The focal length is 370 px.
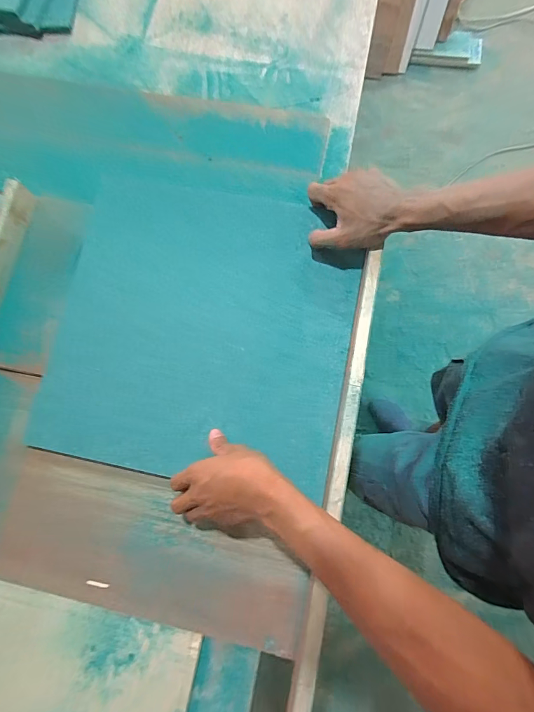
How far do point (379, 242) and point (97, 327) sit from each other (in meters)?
0.392

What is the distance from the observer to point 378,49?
1407 millimetres

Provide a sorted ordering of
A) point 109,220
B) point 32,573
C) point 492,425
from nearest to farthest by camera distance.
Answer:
point 492,425 → point 32,573 → point 109,220

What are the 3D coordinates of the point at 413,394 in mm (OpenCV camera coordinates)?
(506, 133, 1268)

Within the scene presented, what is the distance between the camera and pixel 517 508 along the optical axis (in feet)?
1.077

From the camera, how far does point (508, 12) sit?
148.9cm

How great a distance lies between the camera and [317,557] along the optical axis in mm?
320

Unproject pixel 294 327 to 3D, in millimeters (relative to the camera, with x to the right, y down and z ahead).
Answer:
(37, -39, 496)

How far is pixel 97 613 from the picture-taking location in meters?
0.450

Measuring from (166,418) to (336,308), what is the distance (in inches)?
10.58

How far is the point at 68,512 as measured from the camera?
0.474 meters

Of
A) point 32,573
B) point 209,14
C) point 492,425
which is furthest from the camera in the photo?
point 209,14

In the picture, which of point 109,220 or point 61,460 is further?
point 109,220

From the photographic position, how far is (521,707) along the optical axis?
0.234 m

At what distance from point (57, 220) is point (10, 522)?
42.6 centimetres

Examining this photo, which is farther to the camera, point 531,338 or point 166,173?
point 166,173

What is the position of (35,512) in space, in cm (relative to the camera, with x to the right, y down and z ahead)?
(-30.0, 20.2, 47.5)

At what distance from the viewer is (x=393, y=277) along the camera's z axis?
4.329 feet

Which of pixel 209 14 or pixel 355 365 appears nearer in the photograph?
pixel 355 365

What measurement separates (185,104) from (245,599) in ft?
2.366

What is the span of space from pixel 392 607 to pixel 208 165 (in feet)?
1.933

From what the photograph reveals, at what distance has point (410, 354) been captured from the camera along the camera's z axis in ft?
4.287

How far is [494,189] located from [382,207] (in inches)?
4.53
